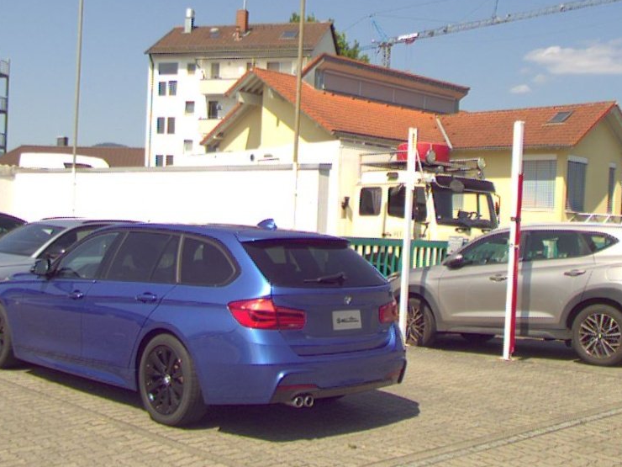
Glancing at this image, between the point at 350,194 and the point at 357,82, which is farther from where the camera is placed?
the point at 357,82

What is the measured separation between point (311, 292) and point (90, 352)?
2084mm

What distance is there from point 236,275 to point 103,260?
64.4 inches

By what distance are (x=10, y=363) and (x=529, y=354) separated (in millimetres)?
6203

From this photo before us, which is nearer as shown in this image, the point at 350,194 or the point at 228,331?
the point at 228,331

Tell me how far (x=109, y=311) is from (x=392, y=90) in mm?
39519

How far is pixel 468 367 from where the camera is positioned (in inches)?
344

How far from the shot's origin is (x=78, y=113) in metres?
16.6

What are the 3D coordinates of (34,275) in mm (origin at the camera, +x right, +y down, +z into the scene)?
(-2502, 364, 7325)

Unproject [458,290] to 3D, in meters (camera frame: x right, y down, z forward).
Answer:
(1.91, 0.72, 11.26)

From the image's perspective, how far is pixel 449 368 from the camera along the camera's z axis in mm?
8643

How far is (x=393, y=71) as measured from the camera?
4384 cm

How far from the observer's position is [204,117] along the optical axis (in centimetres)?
5973

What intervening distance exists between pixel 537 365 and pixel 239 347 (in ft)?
15.5

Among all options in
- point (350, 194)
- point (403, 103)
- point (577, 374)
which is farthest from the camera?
point (403, 103)

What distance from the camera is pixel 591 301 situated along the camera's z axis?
10.3 meters

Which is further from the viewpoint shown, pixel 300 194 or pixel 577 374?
pixel 300 194

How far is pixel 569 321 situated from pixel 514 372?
6.22 feet

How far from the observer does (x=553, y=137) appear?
127 ft

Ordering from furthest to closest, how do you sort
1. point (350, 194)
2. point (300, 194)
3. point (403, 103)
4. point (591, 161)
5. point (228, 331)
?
point (403, 103) → point (591, 161) → point (350, 194) → point (300, 194) → point (228, 331)

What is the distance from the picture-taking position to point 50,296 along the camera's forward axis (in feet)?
23.0

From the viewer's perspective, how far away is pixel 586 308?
10.1m

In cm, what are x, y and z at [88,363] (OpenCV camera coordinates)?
(-181, 101, 663)
